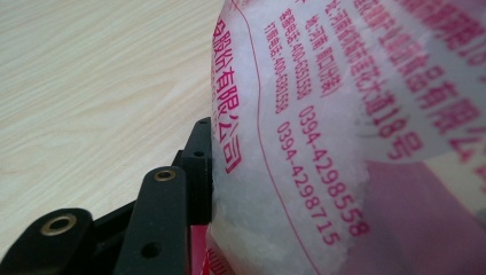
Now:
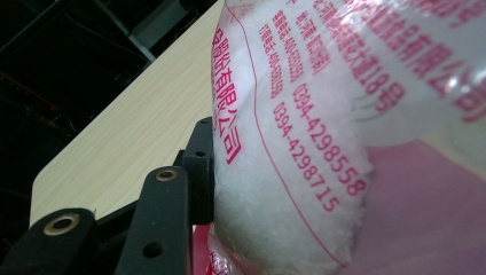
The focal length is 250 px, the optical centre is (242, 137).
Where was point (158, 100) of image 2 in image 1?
out of view
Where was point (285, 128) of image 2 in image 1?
moved
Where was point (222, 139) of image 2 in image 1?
moved
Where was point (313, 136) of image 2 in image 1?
moved
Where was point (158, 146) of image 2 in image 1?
[21, 34]
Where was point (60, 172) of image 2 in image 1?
out of view
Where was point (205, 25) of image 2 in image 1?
out of view
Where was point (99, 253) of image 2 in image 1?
on the gripper
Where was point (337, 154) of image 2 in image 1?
moved
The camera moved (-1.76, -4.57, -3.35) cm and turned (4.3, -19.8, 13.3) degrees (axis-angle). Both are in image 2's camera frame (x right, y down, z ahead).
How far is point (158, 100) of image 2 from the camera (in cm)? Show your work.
Same point in image 1: out of view, so can't triangulate
Depth ≈ 38.0 cm
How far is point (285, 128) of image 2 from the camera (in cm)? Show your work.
Same point in image 1: it moved, so can't triangulate
Depth ≈ 6.2 cm
